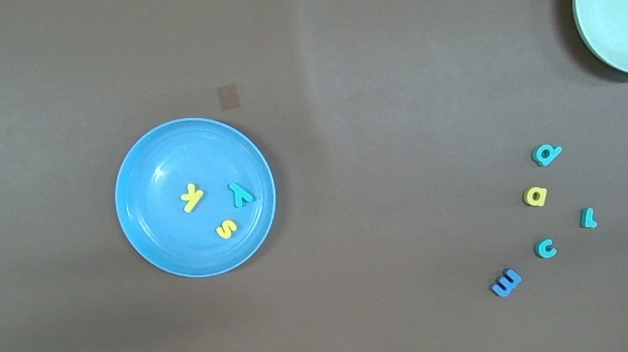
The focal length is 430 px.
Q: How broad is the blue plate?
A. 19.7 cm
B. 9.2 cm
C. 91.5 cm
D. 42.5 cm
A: A
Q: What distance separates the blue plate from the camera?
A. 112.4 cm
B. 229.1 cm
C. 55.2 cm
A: C
